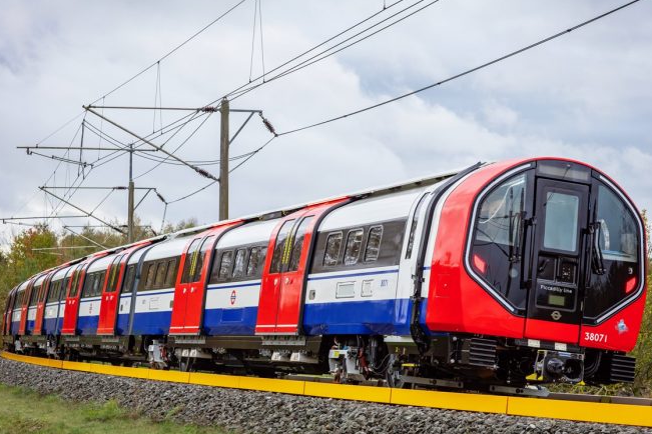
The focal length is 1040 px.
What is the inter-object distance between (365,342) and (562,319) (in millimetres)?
3316

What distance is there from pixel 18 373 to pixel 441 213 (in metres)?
20.5

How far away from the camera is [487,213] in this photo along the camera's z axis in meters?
13.8

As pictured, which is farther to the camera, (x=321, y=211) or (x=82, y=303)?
(x=82, y=303)

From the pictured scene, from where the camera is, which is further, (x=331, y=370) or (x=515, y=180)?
(x=331, y=370)

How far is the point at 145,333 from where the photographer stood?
83.0 feet

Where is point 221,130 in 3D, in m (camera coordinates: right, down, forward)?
(-2.65, -2.20, 26.46)

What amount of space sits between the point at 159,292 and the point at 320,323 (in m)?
8.63

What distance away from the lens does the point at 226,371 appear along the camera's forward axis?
2513 centimetres

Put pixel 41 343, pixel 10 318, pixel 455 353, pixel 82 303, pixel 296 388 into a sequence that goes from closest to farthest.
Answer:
pixel 455 353
pixel 296 388
pixel 82 303
pixel 41 343
pixel 10 318

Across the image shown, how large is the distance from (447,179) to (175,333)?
9931 mm

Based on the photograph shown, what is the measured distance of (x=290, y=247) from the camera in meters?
18.0

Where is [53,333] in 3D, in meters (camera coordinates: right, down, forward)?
(-9.52, 4.08, 36.26)

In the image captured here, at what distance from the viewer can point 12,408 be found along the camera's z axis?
23.6 metres

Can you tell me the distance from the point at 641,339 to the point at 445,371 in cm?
947

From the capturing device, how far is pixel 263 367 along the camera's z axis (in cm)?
2153

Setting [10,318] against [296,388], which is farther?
[10,318]

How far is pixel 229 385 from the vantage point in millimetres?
19414

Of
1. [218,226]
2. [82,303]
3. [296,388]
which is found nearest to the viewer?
[296,388]

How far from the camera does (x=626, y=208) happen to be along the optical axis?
48.5 feet

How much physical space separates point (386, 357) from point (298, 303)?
2.38 m

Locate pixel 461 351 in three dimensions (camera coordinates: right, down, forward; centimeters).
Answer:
(175, 175, 1351)

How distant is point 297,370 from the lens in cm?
1999
